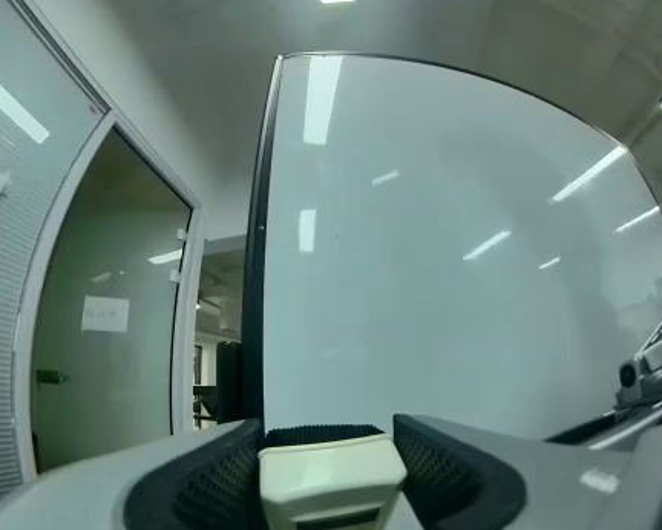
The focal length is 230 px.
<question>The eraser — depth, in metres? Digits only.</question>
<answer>0.048</answer>
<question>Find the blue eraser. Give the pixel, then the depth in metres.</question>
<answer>not in the image</answer>
